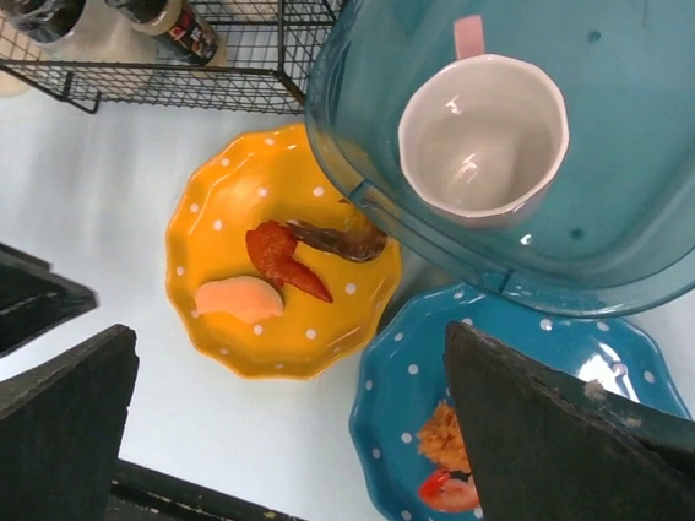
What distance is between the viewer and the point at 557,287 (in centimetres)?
28.7

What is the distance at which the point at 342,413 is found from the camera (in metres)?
0.391

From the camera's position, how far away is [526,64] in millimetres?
269

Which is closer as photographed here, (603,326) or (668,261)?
(668,261)

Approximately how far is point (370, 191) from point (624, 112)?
17.9cm

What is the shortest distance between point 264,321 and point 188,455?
0.436 ft

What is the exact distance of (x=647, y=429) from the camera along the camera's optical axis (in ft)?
0.252

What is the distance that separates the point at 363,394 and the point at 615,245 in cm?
18.9

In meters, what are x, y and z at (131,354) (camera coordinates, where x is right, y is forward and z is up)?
(-0.059, 0.137, -0.026)

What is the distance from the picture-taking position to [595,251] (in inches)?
14.01

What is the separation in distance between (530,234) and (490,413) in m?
0.270

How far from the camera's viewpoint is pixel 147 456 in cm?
43.2

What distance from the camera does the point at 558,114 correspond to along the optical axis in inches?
10.38

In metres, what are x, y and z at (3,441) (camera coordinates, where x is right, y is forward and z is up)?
(-0.052, 0.074, -0.028)

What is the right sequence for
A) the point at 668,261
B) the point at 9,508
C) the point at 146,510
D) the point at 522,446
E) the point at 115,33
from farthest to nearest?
the point at 146,510
the point at 115,33
the point at 668,261
the point at 522,446
the point at 9,508

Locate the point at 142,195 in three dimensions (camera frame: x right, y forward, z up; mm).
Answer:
(-186, 463, 59)

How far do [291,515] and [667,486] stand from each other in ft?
1.240

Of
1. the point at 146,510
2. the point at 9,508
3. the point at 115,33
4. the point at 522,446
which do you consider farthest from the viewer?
the point at 146,510

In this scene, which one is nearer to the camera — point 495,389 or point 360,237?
point 495,389

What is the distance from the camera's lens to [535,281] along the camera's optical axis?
291mm

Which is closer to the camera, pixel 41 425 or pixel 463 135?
pixel 41 425

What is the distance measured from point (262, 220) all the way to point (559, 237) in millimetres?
214

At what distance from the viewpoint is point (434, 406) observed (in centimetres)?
36.3
